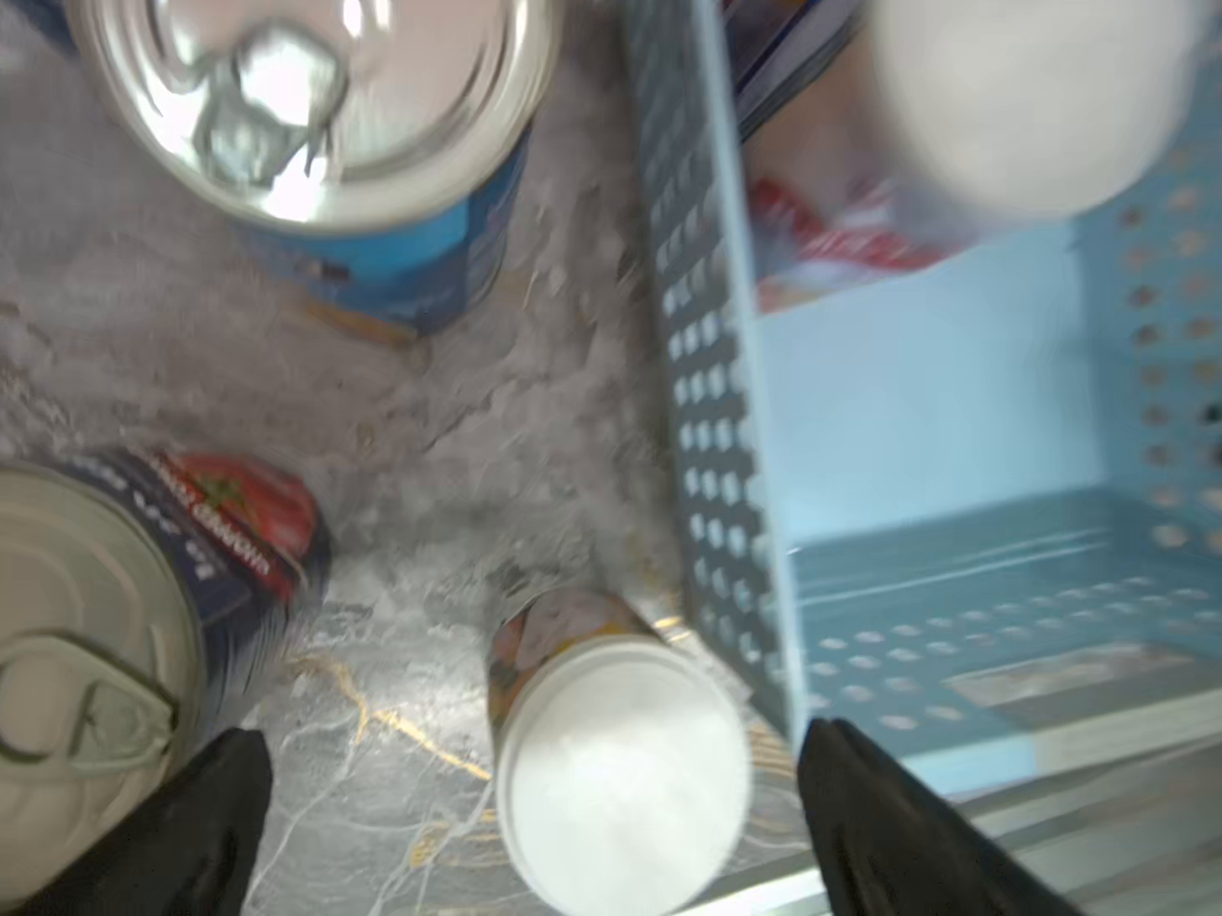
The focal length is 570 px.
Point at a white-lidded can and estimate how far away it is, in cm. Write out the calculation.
Location: (619, 732)
Edges: (495, 761), (747, 740)
Apparent size = sqrt((747 - 495)**2 + (761 - 740)**2) = 253 px
Physical size ~ 6.3 cm
Distance from the camera = focal length * physical size / apparent size = 570 * 6.3 / 253 = 14.2 cm
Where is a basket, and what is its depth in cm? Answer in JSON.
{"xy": [988, 564], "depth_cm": 23.4}
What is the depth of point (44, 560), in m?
0.099
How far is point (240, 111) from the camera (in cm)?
10.2
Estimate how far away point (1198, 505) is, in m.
0.215
